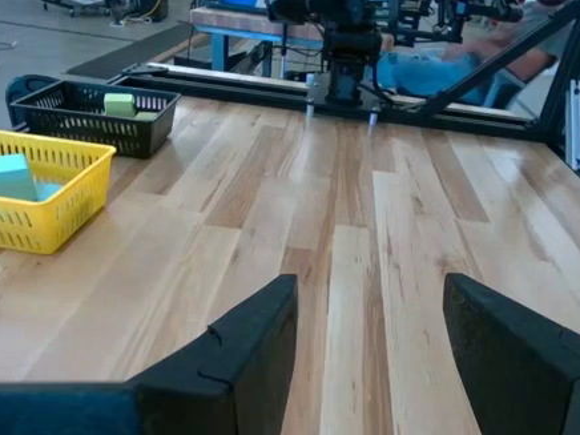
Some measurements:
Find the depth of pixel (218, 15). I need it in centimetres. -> 161.7 cm
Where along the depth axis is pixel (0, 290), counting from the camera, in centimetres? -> 33.5 cm
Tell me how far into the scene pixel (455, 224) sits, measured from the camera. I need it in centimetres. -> 46.1 cm
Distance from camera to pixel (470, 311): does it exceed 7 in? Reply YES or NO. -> NO
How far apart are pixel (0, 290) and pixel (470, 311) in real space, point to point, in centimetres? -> 35.1 cm
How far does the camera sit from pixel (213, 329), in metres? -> 0.077 m
